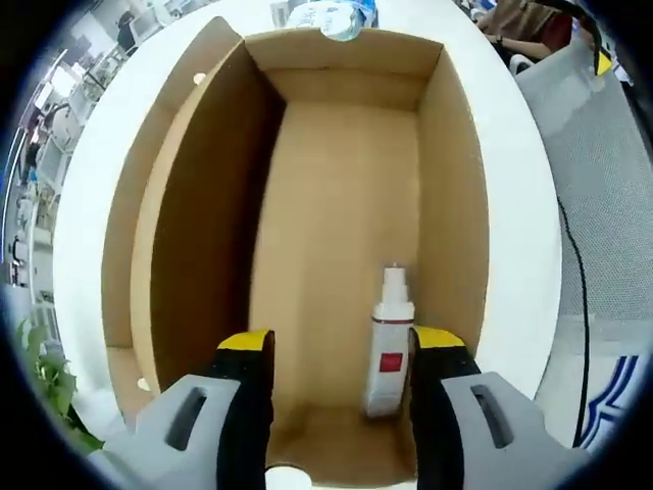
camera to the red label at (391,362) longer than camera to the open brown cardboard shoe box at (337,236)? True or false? False
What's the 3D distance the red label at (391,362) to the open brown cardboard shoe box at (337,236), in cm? Approx. 10.1 centimetres
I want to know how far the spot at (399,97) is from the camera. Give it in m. Approx. 0.160 metres
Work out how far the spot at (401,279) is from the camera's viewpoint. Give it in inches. Approx. 5.4 inches
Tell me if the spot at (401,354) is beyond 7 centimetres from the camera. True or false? True
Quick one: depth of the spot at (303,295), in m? Approx. 0.160 metres
